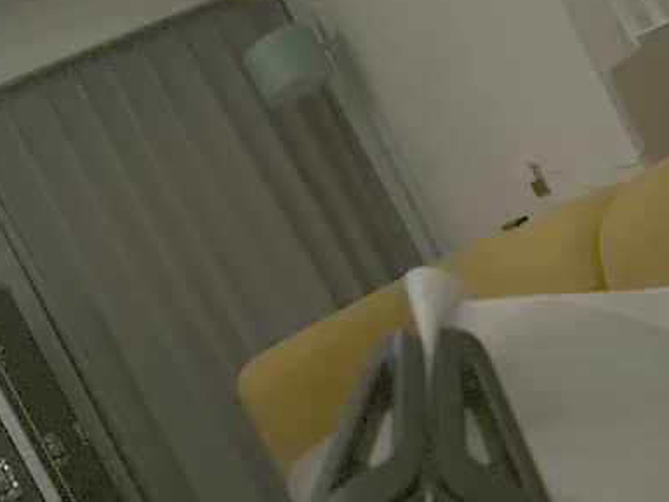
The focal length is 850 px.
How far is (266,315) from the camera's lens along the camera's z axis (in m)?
3.44

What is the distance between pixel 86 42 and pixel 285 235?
3.545ft

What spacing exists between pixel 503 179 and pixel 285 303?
1305mm

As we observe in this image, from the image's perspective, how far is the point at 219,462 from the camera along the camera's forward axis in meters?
3.32

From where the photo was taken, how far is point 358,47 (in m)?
3.10

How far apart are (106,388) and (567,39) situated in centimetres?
227.3

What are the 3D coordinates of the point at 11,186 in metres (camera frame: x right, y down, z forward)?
(-1.227, -0.243, 3.393)

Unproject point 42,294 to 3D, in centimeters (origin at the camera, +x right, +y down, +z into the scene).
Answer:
(-110.0, 16.8, 334.2)

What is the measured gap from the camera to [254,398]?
2612 mm

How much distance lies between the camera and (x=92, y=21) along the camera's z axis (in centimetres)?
348.8

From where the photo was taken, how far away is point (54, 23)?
3.46 metres

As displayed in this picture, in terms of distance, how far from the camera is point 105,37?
3.49 metres

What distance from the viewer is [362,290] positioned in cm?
349.1

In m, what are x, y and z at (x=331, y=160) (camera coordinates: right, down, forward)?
(-0.007, -0.376, 3.586)

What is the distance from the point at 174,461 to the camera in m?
3.31
